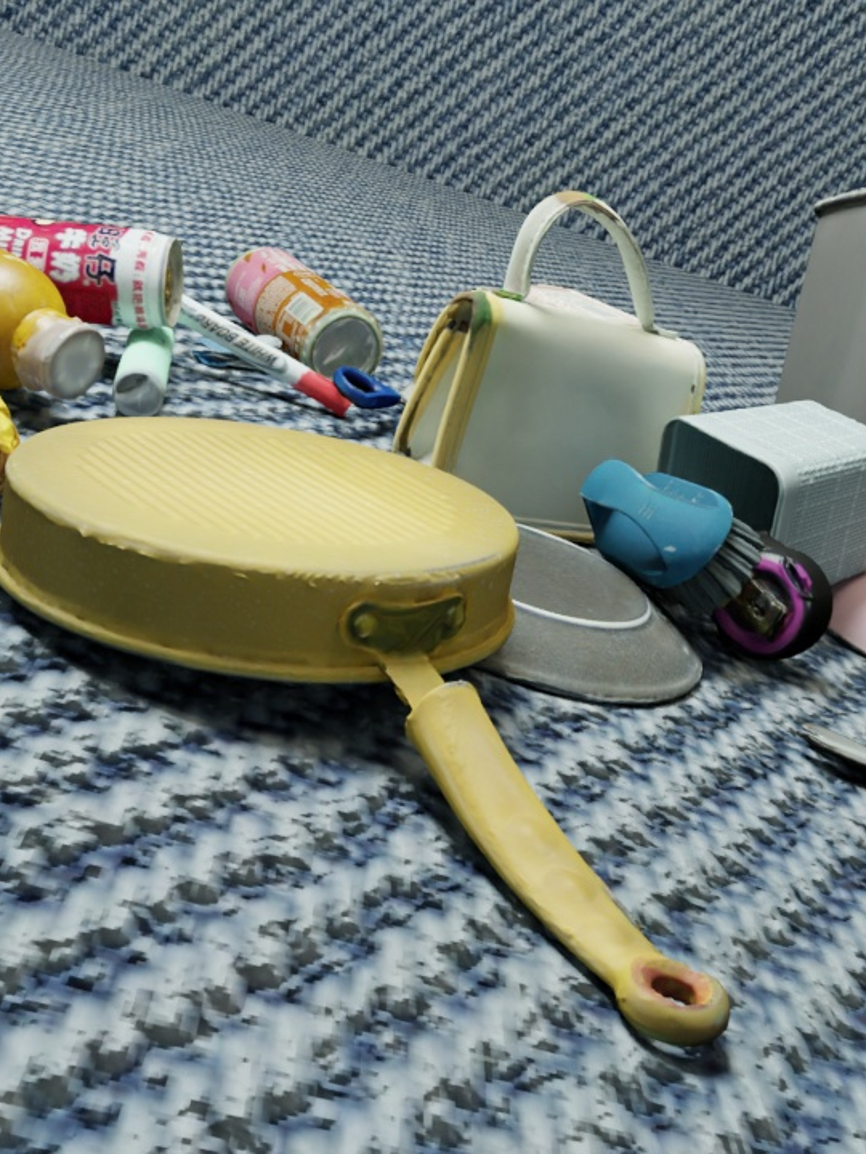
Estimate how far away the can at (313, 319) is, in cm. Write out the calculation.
Edge pixels: (231, 264), (375, 368)
Physical size across the view ≈ 11.8 cm
Apparent size = √((375 − 231)² + (368 − 264)²) = 178 px
Focal length ≈ 1470 px
Depth = focal length × physical size ÷ apparent size = 1470 × 11.8 ÷ 178 = 97.4 cm
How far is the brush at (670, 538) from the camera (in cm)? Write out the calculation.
Edge pixels: (586, 476), (746, 582)
Physical size across the view ≈ 9.5 cm
Apparent size = √((746 − 586)² + (582 − 476)²) = 192 px
Depth = focal length × physical size ÷ apparent size = 1470 × 9.5 ÷ 192 = 72.7 cm
